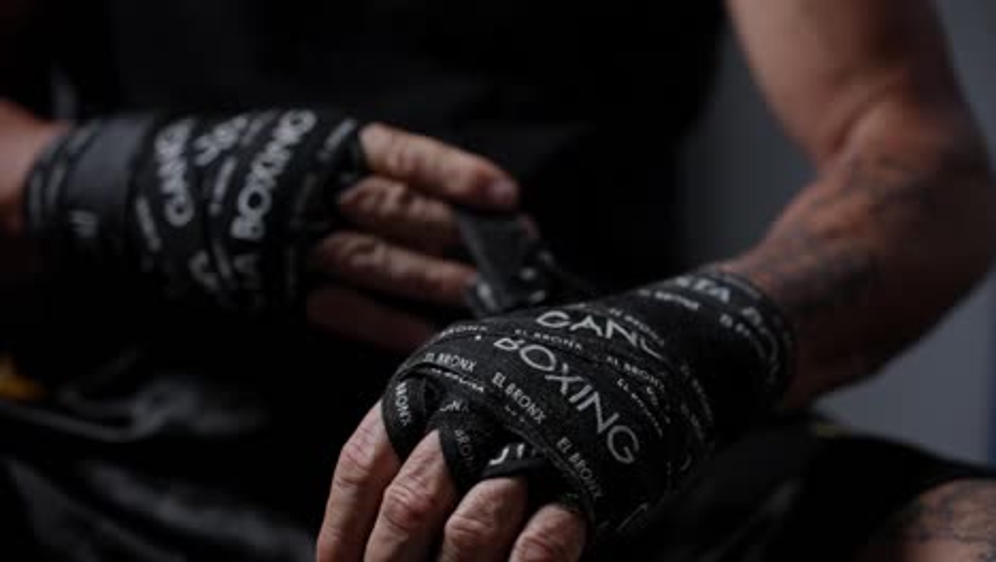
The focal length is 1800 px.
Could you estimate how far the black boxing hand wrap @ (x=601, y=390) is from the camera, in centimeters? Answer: 69.6 centimeters.
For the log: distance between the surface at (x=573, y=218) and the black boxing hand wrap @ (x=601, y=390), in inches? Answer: 12.8 inches.
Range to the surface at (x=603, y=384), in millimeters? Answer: 698 millimeters.
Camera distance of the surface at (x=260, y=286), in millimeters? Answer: 860 millimeters.
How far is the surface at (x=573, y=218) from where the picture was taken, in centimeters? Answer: 101.1 centimeters.
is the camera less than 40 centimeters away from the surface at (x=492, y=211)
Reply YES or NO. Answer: NO.
